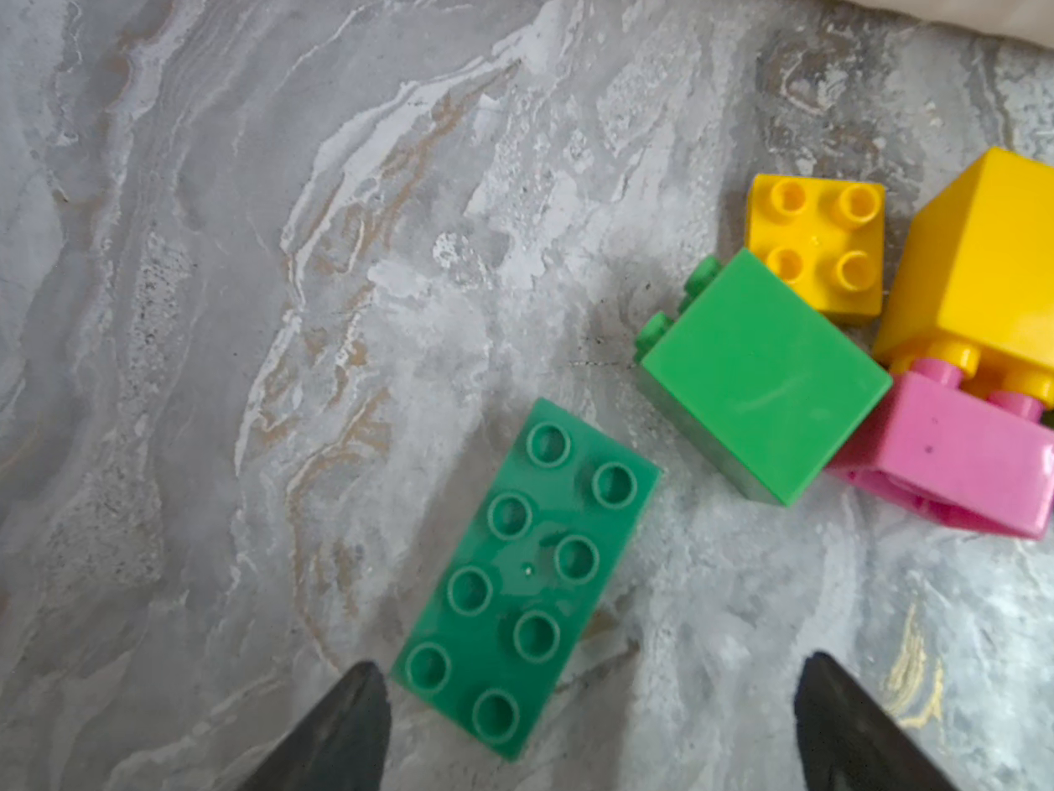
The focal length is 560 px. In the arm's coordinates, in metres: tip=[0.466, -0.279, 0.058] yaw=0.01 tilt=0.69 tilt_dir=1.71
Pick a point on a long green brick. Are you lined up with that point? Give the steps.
Long green brick: pixel (528, 580)
Where the gripper would land if it went straight down: (603, 635)
Offset right in the image ≈ -0.015 m
Offset up in the image ≈ 0.014 m
Image right, in the arm's axes = (cos(yaw), sin(yaw)) = (cos(0.01), sin(0.01)) = (1.000, 0.010)
Image up, in the arm's axes = (-sin(yaw), cos(yaw)) = (-0.010, 1.000)
Move = offset right * image right + offset up * image up = -0.015 * (1.000, 0.010) + 0.014 * (-0.010, 1.000) = (-0.015, 0.014) m
Goal = tip + move = (0.466, -0.279) + (-0.015, 0.014) = (0.451, -0.265) m
Distance to move = sqrt((-0.015)^2 + 0.014^2) = 0.021 m
Lined up (within 0.02 m)? 0.021 >= 0.02, so no
